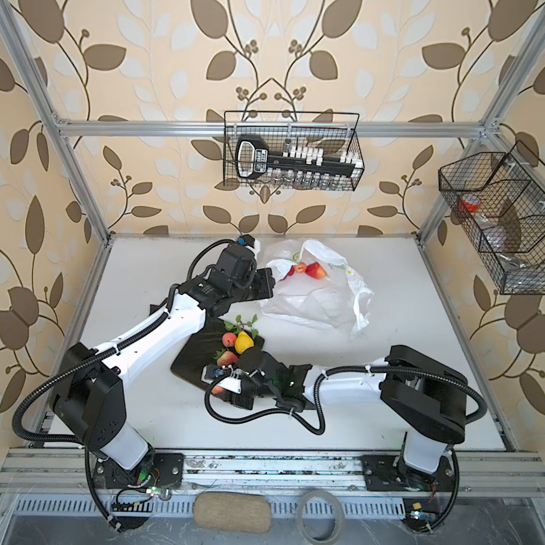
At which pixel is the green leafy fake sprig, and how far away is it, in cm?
(237, 327), 96.7 cm
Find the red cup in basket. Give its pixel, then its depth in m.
(469, 202), 0.893 m
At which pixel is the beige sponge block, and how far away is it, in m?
(232, 507), 0.681 m
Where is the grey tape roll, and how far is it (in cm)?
(300, 506), 70.7 cm
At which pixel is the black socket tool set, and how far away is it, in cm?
(303, 165), 84.7 cm
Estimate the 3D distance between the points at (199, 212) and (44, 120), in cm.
52.0
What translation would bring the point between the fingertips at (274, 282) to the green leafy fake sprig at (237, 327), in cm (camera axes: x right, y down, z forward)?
-9.2, 13.4, 14.9
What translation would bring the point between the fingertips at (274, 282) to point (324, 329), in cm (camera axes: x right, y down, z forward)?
13.5, 12.3, 5.6
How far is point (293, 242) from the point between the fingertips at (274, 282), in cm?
21.7
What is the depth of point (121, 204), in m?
1.177
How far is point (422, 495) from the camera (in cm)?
74.3
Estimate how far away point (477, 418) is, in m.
0.476
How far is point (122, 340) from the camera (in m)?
0.483
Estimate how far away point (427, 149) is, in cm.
99.7
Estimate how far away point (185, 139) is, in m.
0.980
